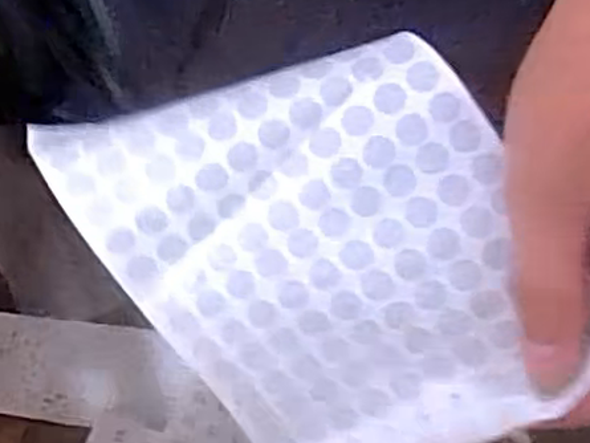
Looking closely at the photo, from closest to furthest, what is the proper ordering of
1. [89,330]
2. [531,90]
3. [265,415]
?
[531,90]
[265,415]
[89,330]

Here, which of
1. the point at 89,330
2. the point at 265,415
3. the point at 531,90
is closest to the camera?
the point at 531,90

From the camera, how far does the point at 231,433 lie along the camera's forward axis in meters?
0.400

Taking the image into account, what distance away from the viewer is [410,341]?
0.289 metres

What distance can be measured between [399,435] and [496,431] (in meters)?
0.030

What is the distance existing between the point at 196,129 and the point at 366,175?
0.183 ft

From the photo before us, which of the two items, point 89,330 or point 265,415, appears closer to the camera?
point 265,415

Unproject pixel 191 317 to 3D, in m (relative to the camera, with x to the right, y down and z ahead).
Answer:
(-0.034, 0.032, 0.289)

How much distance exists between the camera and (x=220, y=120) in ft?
0.930

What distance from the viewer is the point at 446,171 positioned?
28.1cm

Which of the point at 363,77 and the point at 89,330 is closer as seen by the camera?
the point at 363,77

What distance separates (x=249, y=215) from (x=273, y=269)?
0.019 m

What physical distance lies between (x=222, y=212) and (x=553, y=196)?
9.9 cm

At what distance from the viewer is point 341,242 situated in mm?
281

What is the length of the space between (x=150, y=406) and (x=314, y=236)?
15.6 cm

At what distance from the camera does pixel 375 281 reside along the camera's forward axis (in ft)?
0.929

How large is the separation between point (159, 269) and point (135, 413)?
133mm

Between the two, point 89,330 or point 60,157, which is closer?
point 60,157

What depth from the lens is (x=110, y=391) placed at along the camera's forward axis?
0.400 meters

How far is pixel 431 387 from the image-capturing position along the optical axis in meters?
0.290

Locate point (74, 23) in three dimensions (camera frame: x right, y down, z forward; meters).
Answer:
(-0.095, -0.086, 0.375)

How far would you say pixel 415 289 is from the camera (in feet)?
0.930

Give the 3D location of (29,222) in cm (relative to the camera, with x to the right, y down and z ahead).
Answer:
(-13.5, 0.0, 43.8)
